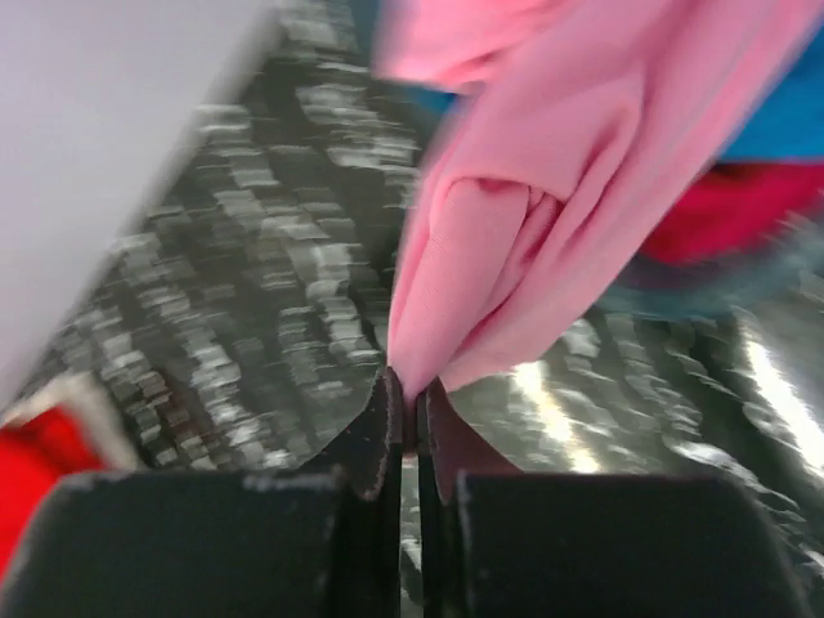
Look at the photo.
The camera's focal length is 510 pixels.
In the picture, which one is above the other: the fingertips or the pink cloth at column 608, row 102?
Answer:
the pink cloth at column 608, row 102
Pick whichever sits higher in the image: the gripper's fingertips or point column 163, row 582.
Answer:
the gripper's fingertips
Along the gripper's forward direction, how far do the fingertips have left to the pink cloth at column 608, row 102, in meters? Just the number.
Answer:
0.058
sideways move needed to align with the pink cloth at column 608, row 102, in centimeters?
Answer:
5.7 right
